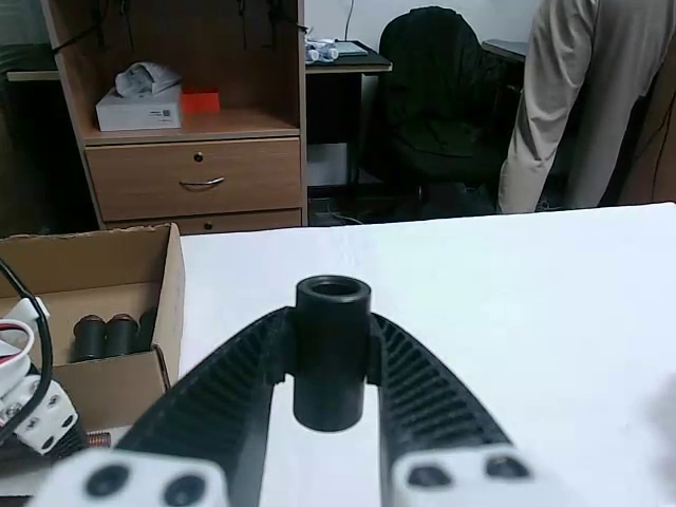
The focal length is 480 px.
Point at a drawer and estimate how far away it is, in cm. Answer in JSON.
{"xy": [195, 175], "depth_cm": 96.8}
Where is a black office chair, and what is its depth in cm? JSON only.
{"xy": [444, 95], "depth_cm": 138.9}
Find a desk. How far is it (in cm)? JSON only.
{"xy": [349, 66], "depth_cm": 119.1}
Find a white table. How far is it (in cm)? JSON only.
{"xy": [549, 275], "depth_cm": 37.4}
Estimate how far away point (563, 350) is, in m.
0.305
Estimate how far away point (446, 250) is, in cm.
40.5
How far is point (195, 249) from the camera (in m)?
0.408
